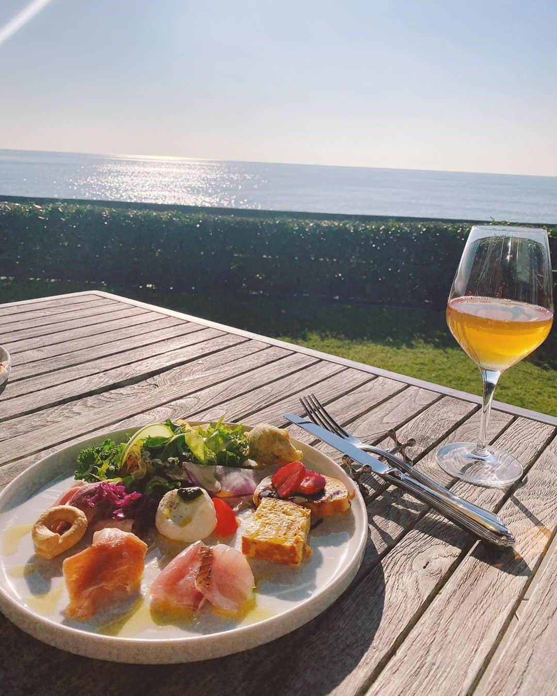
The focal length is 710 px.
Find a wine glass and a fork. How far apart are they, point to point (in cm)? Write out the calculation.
Wine glass: at (497, 330), depth ≈ 54.6 cm
Fork: at (391, 458), depth ≈ 55.6 cm
Offset in the image plane ≈ 12.9 cm
Depth offset = 55.6 − 54.6 = 1.0 cm
Total distance = √(offset in the image plane² + depth offset²) = √(12.9² + 1.0²) = 12.9 cm
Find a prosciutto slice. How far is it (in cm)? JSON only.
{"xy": [205, 580], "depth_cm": 39.4}
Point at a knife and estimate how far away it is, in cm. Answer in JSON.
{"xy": [416, 489], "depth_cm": 51.4}
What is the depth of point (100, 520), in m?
0.45
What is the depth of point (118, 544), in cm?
40.8
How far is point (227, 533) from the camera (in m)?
0.45
